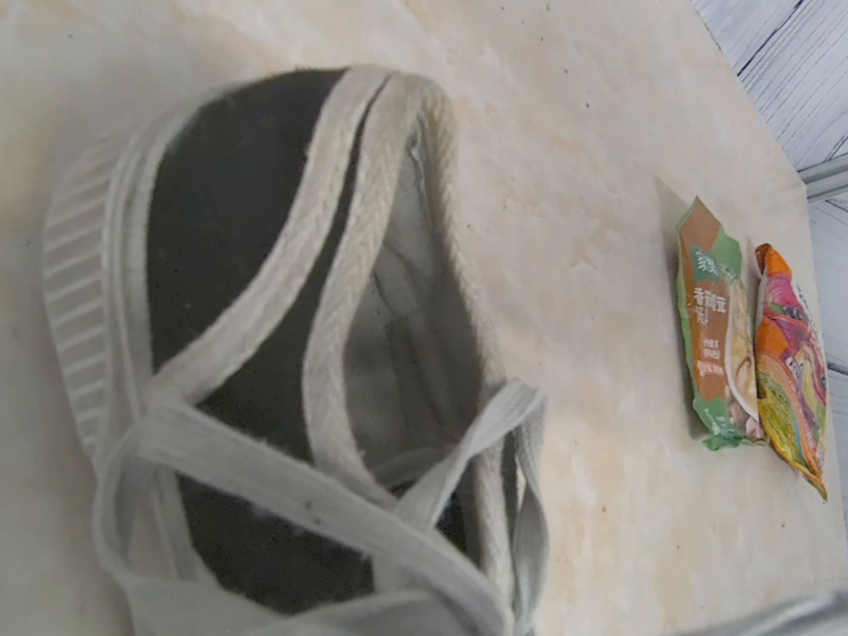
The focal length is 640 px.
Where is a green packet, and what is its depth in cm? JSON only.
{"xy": [714, 297], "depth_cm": 41.2}
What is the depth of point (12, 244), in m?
0.14
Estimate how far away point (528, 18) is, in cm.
32.1
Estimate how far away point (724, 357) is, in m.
0.41
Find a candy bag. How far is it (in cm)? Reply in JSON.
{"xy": [790, 353], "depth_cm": 47.0}
